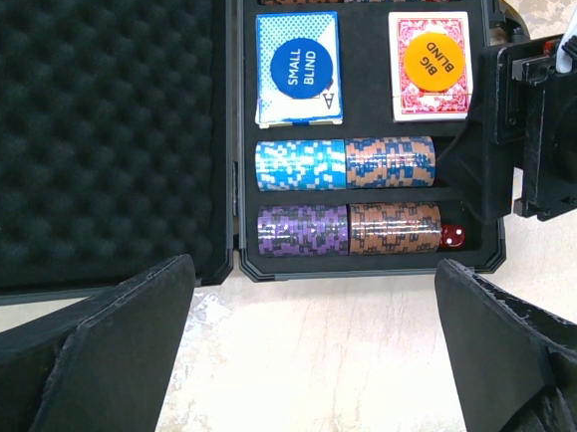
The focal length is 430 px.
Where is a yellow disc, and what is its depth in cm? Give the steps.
Location: (433, 58)
Edge pixels: (408, 49), (460, 75)
Apparent size = √((460 − 408)² + (75 − 49)²) = 58 px
Physical size ≈ 4.7 cm
Depth = focal length × physical size ÷ apparent size = 430 × 4.7 ÷ 58 = 34.8 cm
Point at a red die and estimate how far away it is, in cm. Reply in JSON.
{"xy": [451, 230], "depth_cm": 34.4}
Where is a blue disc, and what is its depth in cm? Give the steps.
Location: (302, 63)
Edge pixels: (270, 68), (332, 68)
Apparent size = 332 − 270 = 62 px
Physical size ≈ 4.8 cm
Depth = focal length × physical size ÷ apparent size = 430 × 4.8 ÷ 62 = 33.3 cm
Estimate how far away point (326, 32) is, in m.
0.343
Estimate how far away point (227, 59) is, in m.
0.343
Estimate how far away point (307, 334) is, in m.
0.378
